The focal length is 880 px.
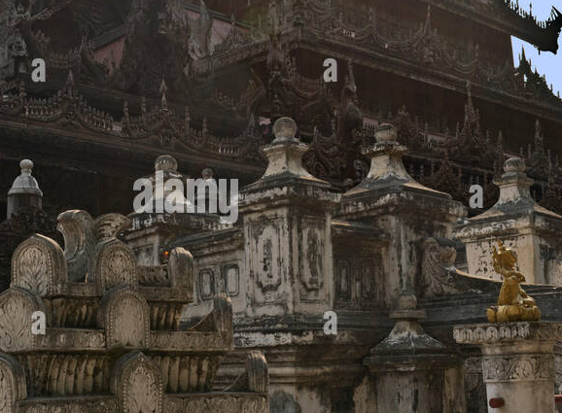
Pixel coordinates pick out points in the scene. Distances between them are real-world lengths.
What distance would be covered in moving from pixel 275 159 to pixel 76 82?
313 inches

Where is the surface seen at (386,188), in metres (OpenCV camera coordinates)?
(1.12, -0.19, 9.64)

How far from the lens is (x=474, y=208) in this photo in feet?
57.9

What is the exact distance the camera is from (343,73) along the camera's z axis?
22.8 m

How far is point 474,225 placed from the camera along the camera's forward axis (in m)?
11.6

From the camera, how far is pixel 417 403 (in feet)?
28.3

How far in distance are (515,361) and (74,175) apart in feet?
37.0

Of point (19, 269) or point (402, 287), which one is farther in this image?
point (402, 287)

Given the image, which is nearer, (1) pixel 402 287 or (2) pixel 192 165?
(1) pixel 402 287

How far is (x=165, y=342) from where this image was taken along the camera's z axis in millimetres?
4668

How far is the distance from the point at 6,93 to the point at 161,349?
10570 millimetres

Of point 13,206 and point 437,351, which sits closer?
point 437,351

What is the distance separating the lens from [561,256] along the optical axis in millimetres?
11383

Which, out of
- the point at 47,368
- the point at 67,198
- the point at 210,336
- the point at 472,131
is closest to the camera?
the point at 47,368

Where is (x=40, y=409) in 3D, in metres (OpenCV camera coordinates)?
(-1.12, 0.95, 3.97)

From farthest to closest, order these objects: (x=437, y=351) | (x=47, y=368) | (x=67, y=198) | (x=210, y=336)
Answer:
(x=67, y=198) → (x=437, y=351) → (x=210, y=336) → (x=47, y=368)

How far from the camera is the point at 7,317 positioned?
4.15 metres

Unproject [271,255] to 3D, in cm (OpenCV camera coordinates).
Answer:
(-10, 48, 870)

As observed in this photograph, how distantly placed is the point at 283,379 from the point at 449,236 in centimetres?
298

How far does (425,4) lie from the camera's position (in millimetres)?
30948

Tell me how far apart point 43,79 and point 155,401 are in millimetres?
11985

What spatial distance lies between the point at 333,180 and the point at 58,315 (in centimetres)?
1187

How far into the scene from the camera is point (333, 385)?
8.71 meters
